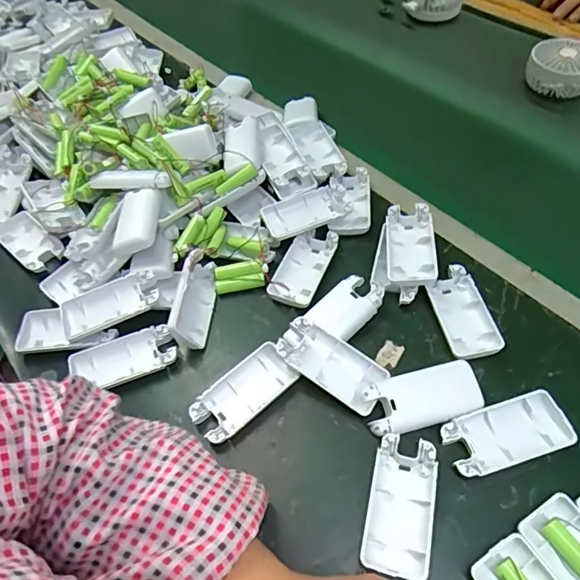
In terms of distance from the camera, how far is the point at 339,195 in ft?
1.671

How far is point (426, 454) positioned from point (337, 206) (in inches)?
10.62

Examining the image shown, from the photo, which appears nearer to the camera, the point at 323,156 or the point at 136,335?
the point at 136,335

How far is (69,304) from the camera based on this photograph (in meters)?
0.454

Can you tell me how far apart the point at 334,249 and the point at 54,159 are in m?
0.364

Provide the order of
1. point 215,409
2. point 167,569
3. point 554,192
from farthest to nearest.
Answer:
point 554,192, point 215,409, point 167,569

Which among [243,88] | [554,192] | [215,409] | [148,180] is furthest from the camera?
[554,192]

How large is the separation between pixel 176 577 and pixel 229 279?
0.270 metres

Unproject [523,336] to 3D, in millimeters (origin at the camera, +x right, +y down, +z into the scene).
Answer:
(209, 42, 421)

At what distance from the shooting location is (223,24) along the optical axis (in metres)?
1.198

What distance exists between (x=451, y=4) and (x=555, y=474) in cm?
74.2

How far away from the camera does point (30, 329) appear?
456 millimetres

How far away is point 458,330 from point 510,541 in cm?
16.9

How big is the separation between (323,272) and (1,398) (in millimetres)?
290

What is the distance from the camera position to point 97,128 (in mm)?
557

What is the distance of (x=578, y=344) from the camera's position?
1.351ft

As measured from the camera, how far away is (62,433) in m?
0.296

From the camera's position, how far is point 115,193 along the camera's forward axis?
51.5 cm

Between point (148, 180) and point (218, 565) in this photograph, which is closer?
point (218, 565)

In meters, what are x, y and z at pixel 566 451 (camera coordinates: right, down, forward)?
(0.214, 0.124, 0.362)

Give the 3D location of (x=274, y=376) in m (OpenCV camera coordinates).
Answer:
(-0.013, 0.076, 0.413)

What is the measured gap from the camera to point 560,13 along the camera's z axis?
29.06 inches

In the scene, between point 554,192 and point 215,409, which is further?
point 554,192
